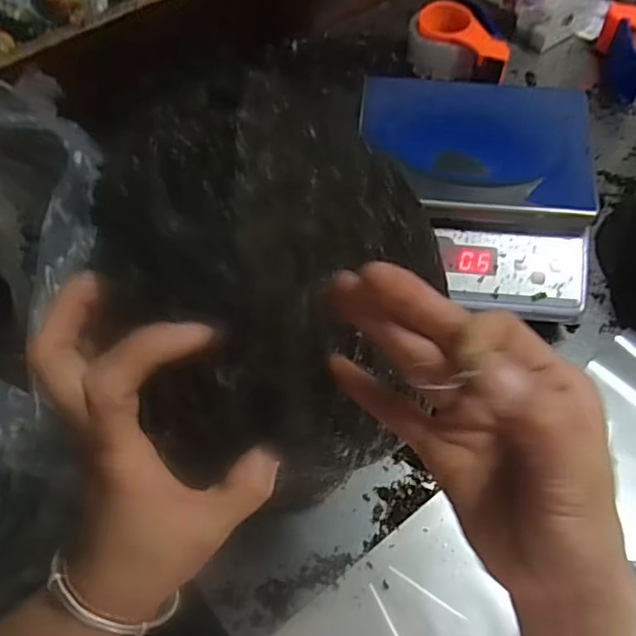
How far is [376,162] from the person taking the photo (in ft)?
1.188

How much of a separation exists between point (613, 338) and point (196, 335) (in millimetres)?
607

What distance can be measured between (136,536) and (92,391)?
0.070m

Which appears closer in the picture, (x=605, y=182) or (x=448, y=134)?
(x=448, y=134)

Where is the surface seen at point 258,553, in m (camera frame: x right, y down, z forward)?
(-0.060, 0.245, 0.564)

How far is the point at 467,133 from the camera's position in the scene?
72.2 centimetres

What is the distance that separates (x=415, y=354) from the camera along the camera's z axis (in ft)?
0.774

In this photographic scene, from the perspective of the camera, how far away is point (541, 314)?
26.27 inches

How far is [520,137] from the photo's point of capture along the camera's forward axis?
2.362ft

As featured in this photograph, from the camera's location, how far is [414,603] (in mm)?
525

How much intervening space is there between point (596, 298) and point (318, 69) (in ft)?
1.766

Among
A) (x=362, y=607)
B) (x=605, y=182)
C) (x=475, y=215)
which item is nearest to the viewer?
(x=362, y=607)

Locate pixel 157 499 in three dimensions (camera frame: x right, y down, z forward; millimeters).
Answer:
(-67, 79, 241)

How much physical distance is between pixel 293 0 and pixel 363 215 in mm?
726

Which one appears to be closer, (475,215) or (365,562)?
(365,562)

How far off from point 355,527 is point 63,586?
370 millimetres

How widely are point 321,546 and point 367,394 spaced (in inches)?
14.37

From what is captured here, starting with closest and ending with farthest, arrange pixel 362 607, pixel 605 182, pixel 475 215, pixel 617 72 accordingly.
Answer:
pixel 362 607, pixel 475 215, pixel 605 182, pixel 617 72

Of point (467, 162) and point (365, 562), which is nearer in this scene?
point (365, 562)

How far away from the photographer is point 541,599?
222 millimetres

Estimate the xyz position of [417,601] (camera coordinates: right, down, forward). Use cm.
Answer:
(9.9, 28.3, 52.5)

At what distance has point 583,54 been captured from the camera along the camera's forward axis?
0.992 m

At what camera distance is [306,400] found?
265mm
